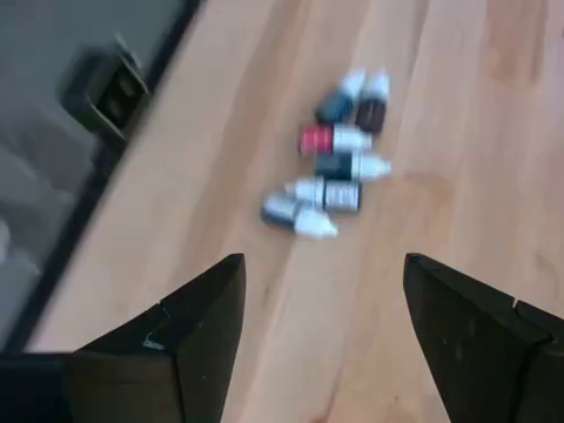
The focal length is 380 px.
Query: Which way, and how far, should the hand shift sideways to be centered on the small dark bottle located at (375, 92)? Reply in plain English.
Result: 0.043 m right to line up with the small dark bottle located at (375, 92).
Query: What's the remaining forward stroke to the small dark bottle located at (375, 92)? Answer in a sentence.
Result: It's 0.173 m.
Query: From the camera's perspective on the wrist, up or down to point at the small dark bottle located at (375, 92)? Answer in a sentence.
Result: Go up.
